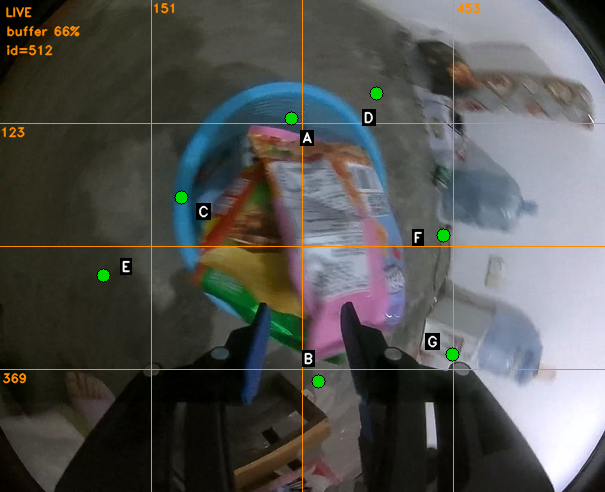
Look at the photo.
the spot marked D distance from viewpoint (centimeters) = 52.2
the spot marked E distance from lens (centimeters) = 27.3
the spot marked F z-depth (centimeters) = 98.9
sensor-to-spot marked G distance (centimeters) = 100.6
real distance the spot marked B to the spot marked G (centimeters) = 87.4
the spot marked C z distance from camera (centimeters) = 15.1
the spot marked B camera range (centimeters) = 65.8
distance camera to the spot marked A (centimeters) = 21.4
